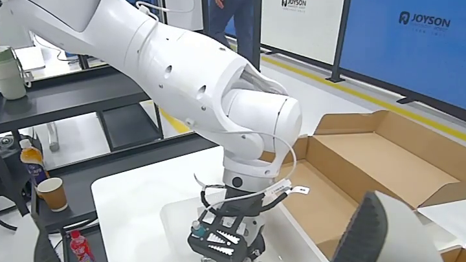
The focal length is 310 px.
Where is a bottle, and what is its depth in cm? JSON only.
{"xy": [80, 249], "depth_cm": 117.2}
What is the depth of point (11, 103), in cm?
96.9
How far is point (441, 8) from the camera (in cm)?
195.6
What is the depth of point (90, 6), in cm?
36.3
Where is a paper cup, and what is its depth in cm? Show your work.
Position in the image: (52, 189)
Endpoints: (47, 179), (58, 211)
Apparent size = √((58 - 47)² + (211 - 179)²) = 34 px
Real size ≈ 11.9 cm
Depth = focal length × real size / apparent size = 310 × 11.9 / 34 = 108.5 cm
